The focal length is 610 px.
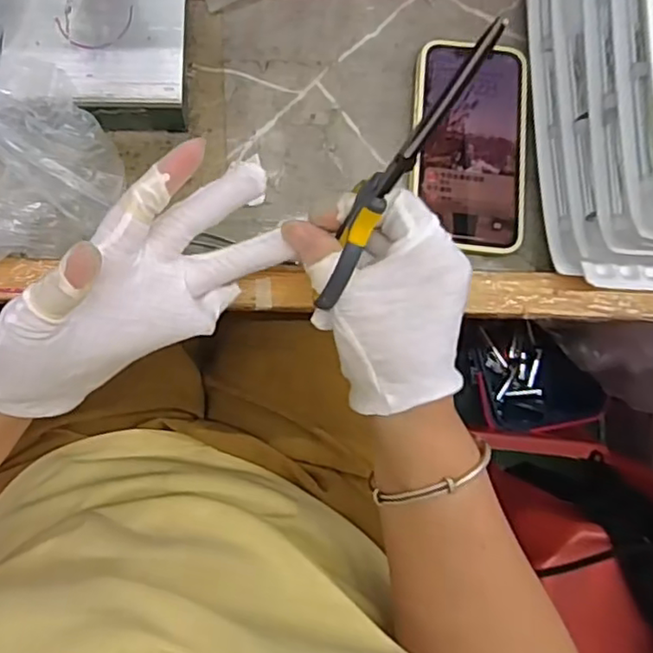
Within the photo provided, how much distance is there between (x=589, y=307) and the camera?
445 mm

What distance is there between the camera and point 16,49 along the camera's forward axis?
1.130 feet

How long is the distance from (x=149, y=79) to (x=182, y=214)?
124 mm

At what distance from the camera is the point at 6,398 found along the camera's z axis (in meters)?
0.28

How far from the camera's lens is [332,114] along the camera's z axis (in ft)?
1.43

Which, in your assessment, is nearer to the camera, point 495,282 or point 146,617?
point 146,617

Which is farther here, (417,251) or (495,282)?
(495,282)

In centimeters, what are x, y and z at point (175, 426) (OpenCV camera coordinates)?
(-12.2, 7.4, 47.6)

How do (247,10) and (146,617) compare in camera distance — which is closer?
(146,617)

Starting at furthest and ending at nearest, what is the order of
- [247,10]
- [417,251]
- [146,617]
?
[247,10], [417,251], [146,617]

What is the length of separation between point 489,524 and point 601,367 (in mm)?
670

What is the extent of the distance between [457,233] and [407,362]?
162 mm

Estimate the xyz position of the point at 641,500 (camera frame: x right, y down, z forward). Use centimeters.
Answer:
(28.4, 15.3, 69.2)

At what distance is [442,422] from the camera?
0.34 meters

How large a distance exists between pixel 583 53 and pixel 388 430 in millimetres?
264

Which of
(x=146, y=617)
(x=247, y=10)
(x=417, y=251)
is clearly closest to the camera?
(x=146, y=617)

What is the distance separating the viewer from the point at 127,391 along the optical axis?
1.581 feet

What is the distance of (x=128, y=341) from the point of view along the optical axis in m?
0.30

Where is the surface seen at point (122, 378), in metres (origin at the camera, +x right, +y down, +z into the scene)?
(-0.168, 0.039, 0.480)

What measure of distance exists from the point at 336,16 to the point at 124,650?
41.7 centimetres

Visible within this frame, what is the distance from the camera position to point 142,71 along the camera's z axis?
359mm

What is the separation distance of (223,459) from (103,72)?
0.928ft

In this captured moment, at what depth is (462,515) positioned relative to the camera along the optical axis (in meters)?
0.34
